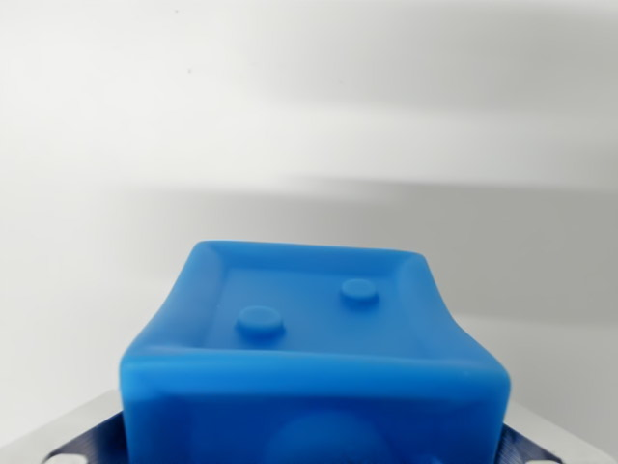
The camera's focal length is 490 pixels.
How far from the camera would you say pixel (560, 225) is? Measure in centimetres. 19.6
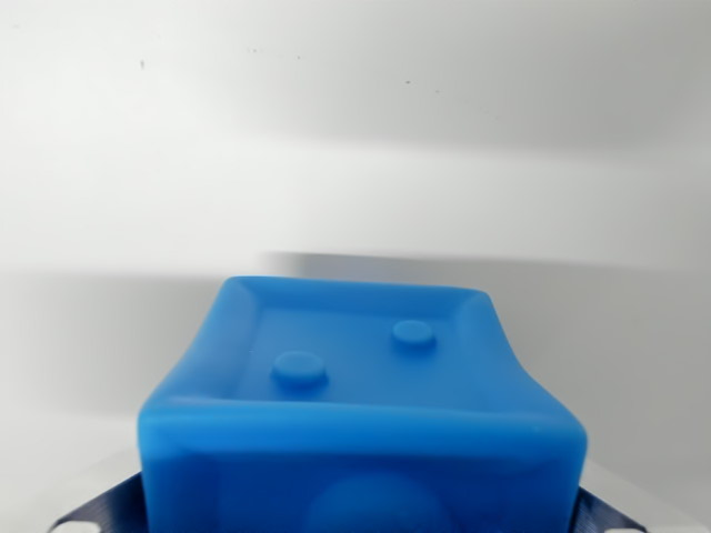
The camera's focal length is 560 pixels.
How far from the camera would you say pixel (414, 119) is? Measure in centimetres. 12.0
